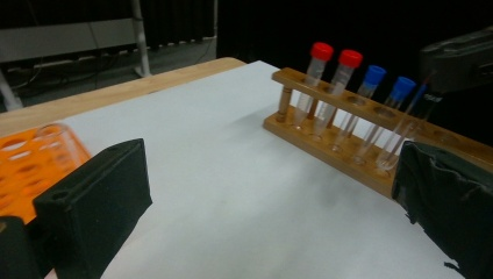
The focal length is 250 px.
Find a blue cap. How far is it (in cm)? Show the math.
Location: (405, 84)
Endpoints: (397, 100), (407, 78)
Size in pixels = sqrt((407 - 397)^2 + (100 - 78)^2) = 24 px
Real size ≈ 2.3 cm
Depth = focal length * real size / size in pixels = 250 * 2.3 / 24 = 24.0 cm
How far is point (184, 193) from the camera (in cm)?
26.3
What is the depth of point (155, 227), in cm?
22.9
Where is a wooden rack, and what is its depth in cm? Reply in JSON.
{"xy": [435, 136], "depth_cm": 24.0}
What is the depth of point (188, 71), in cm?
54.5
